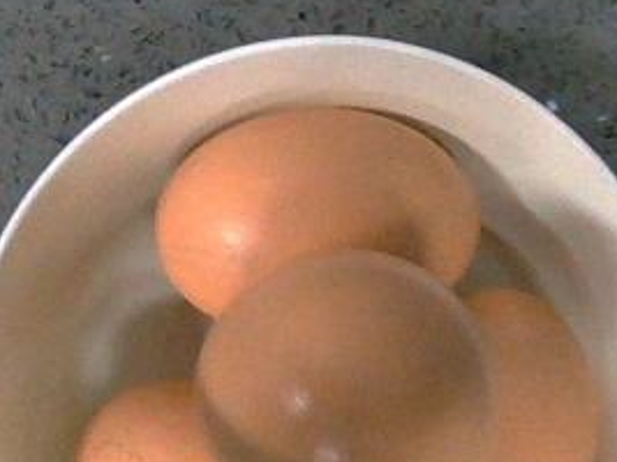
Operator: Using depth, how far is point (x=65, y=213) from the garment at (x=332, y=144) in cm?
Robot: No garment visible.
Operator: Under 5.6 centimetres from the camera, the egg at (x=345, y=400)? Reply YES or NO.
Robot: NO.
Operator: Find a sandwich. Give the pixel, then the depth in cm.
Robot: Not visible.
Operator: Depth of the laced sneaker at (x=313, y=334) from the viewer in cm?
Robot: Laced sneaker not found.
